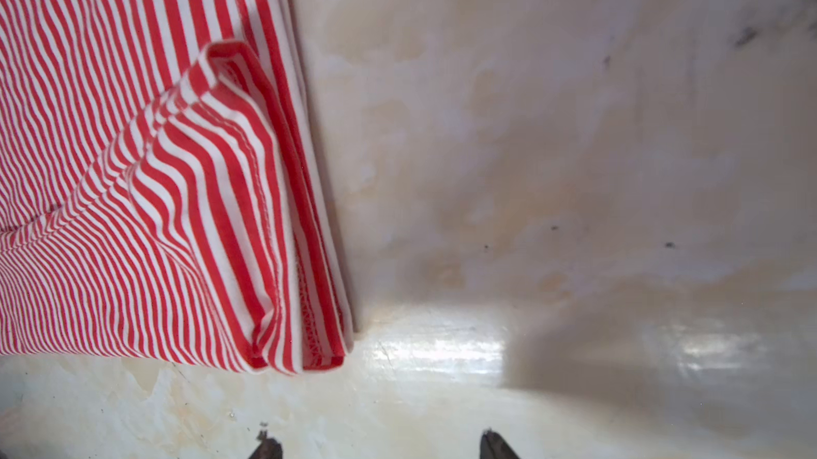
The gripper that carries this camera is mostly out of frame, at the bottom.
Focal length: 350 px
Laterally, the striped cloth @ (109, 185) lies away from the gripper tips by 13.1 cm left.
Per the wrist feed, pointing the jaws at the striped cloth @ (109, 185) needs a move up.
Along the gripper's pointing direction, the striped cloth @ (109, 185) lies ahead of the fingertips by 10.7 cm.
